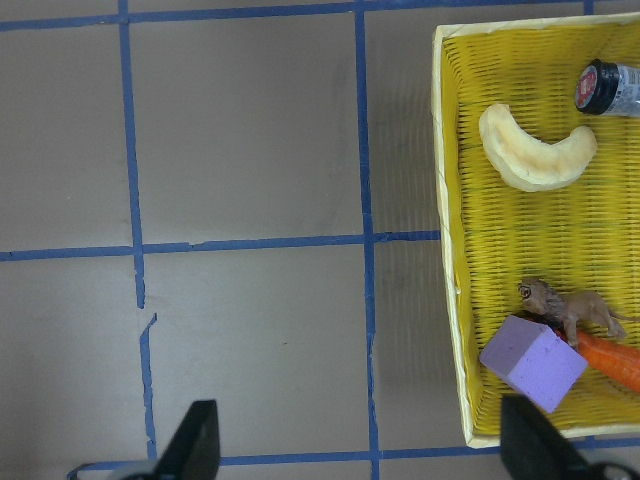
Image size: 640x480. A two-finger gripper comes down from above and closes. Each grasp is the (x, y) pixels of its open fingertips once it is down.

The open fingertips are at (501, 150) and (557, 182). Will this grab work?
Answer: No

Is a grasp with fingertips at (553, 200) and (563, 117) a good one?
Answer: Yes

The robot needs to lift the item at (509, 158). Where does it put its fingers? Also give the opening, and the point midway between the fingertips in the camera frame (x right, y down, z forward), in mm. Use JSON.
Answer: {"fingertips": [[518, 202], [537, 129]], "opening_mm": 73, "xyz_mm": [205, -75, 461]}

